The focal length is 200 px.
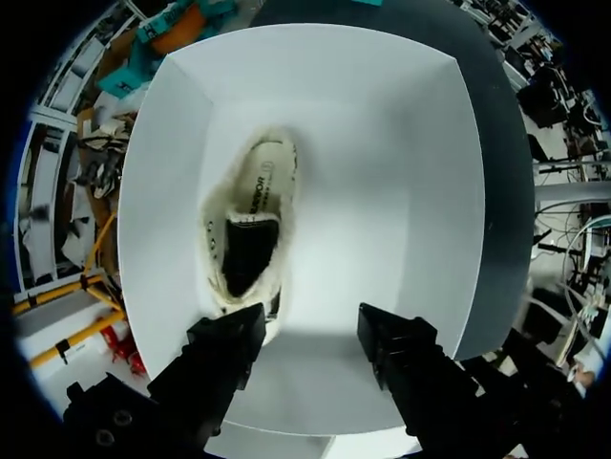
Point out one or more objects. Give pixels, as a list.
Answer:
- shoe [250,225]

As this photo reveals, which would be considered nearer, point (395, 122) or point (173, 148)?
point (173, 148)

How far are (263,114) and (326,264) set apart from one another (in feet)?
0.711

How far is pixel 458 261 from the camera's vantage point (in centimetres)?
13.7

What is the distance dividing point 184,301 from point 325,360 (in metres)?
0.206

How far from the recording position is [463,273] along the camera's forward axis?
0.128 metres

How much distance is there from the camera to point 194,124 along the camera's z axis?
0.203 meters

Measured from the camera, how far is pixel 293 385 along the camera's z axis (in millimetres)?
191

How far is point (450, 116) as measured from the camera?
13.4 centimetres

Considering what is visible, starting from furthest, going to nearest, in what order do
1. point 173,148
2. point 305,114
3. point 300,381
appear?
point 305,114 > point 300,381 > point 173,148

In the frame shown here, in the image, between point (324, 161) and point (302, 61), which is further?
point (324, 161)

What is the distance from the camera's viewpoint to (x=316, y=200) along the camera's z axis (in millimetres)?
243

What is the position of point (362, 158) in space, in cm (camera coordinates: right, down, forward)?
(6.5, -9.8, 24.1)

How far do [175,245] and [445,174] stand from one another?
1.004 feet

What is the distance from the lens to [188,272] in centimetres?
23.1

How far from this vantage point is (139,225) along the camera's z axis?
0.465 feet

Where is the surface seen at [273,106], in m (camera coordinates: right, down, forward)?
(-0.052, -0.175, 0.232)

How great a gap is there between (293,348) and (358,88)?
35.0cm
